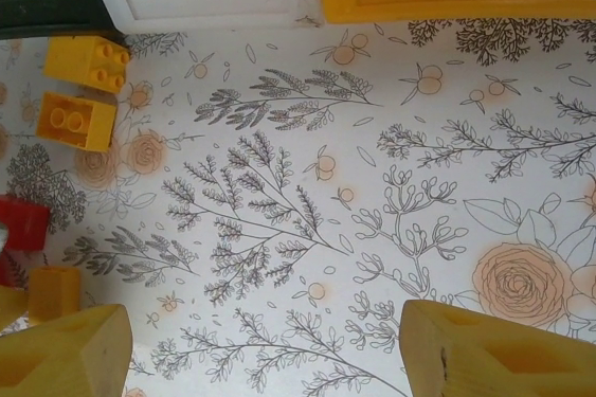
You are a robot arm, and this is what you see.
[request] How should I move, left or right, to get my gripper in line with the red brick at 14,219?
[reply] left
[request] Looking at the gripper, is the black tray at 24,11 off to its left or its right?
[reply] left
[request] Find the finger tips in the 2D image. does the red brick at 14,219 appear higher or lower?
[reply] higher
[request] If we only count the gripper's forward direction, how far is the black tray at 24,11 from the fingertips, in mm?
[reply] approx. 204 millimetres
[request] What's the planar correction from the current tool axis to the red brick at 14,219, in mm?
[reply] 174 millimetres to the left, 87 millimetres down
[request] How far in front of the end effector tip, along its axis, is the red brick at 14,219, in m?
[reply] approx. 0.179 metres
